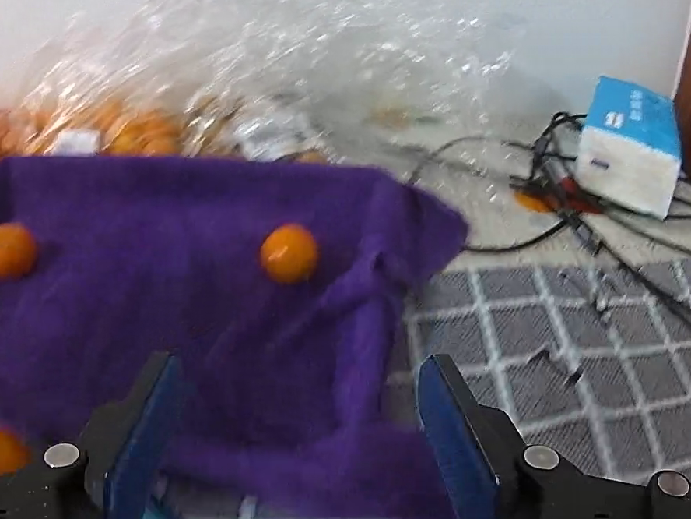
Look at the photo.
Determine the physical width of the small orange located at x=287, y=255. ~0.033 m.
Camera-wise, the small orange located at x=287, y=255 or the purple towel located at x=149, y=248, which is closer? The small orange.
